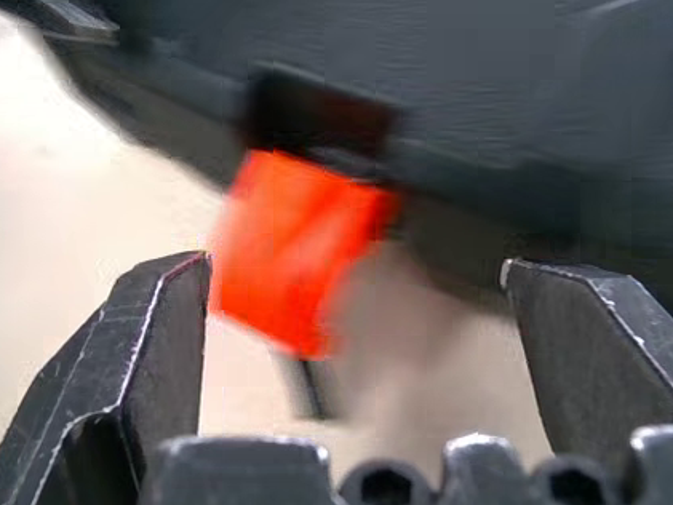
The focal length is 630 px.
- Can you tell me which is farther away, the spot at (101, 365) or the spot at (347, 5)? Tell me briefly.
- Probably the spot at (347, 5).
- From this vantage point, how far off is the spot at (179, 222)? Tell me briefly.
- I'd say 17.8 cm.
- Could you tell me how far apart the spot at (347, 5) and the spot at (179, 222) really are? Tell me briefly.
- My estimate is 7.7 cm.
